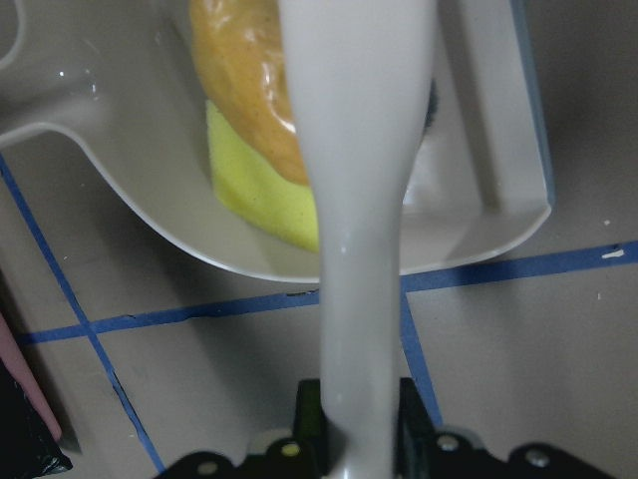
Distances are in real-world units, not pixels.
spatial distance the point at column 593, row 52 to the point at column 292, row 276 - 5.6 in.
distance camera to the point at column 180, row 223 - 7.7 in.
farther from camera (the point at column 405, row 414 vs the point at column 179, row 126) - The point at column 179, row 126.
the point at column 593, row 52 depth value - 6.7 in.
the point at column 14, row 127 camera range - 7.8 in.
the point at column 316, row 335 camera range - 10.6 in.
